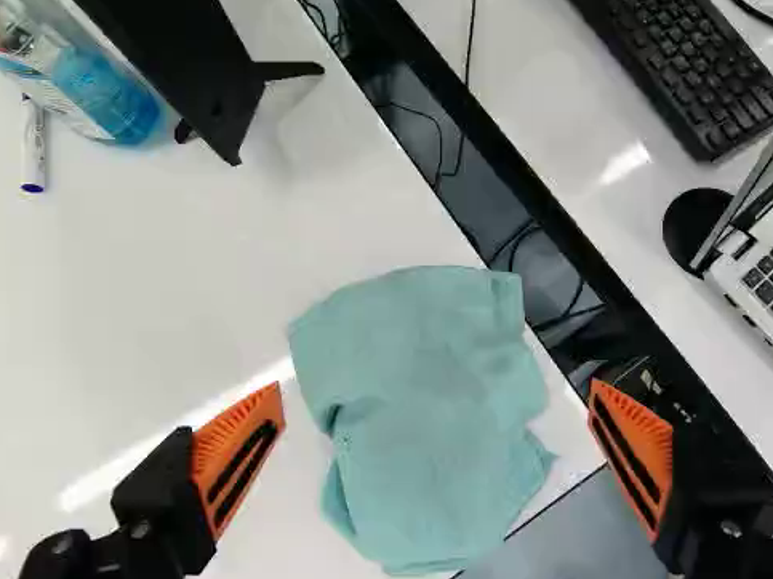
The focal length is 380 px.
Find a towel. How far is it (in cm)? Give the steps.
Position in the image: (421, 379)
Endpoints: (398, 270), (458, 568)
Size in pixels = sqrt((458 - 398)^2 + (568 - 270)^2) = 304 px
Actual size: about 23.1 cm
Depth = focal length * actual size / size in pixels = 380 * 23.1 / 304 = 28.9 cm
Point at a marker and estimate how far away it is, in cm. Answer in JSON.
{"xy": [34, 138], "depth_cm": 34.9}
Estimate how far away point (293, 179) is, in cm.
35.7
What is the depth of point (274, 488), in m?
0.307
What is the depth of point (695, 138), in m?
0.341
